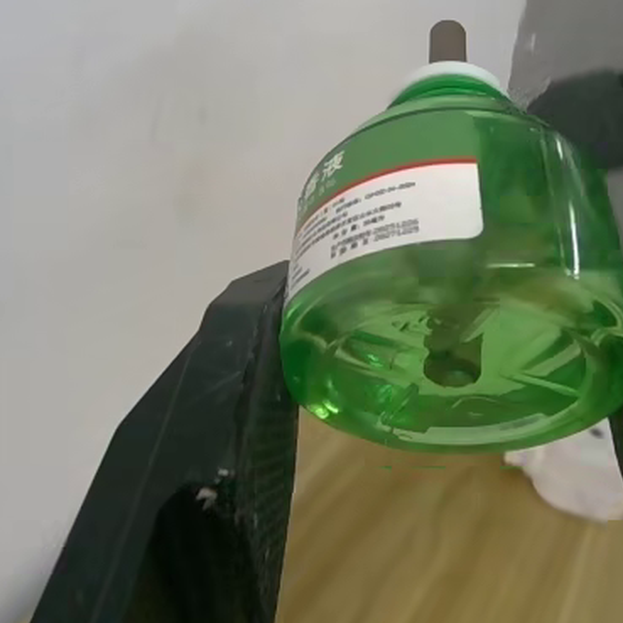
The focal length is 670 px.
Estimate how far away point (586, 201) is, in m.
0.076
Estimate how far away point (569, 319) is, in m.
0.071
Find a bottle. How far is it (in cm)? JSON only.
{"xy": [461, 308], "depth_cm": 7.0}
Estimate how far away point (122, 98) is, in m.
0.251
